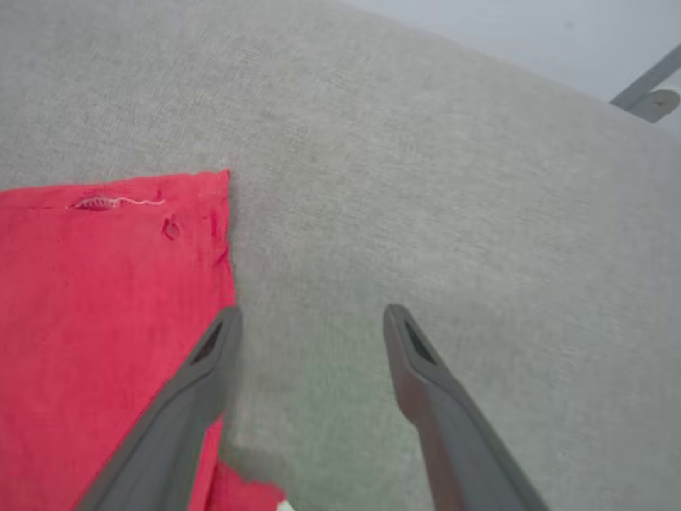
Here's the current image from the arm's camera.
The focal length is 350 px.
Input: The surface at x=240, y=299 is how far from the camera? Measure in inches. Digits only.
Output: 7.3
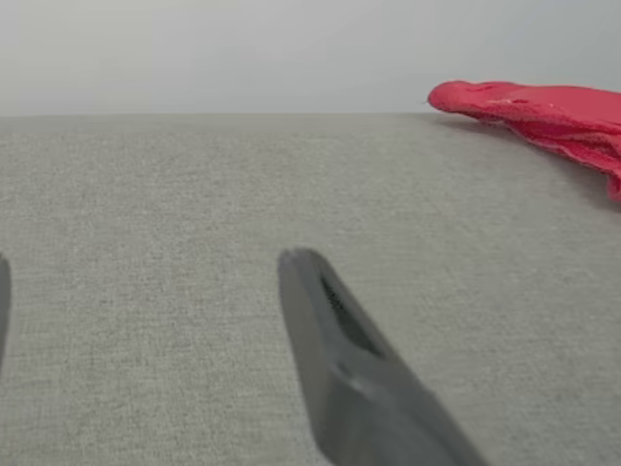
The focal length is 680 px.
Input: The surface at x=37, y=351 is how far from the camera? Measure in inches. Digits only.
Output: 10.6
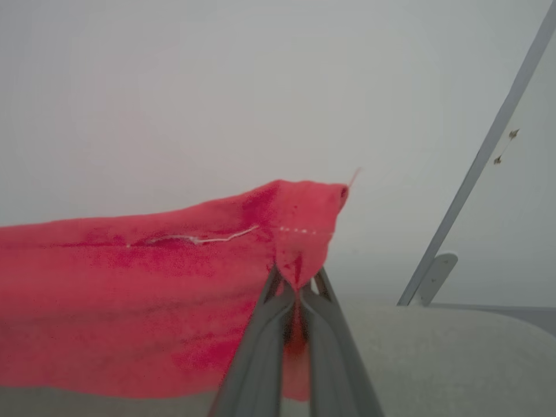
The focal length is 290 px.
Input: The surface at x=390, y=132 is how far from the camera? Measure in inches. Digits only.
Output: 12.0
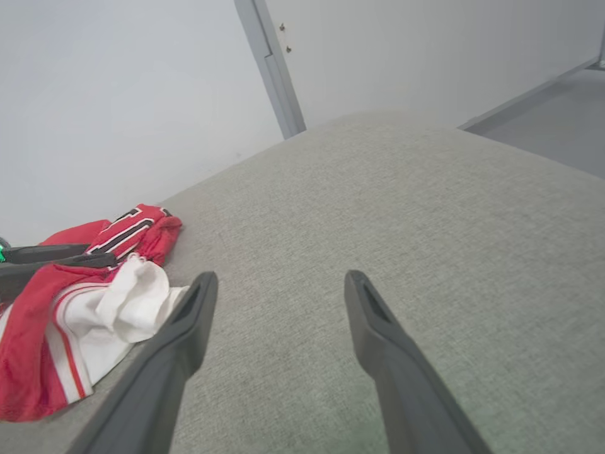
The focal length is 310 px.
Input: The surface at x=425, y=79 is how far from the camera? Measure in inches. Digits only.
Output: 31.7
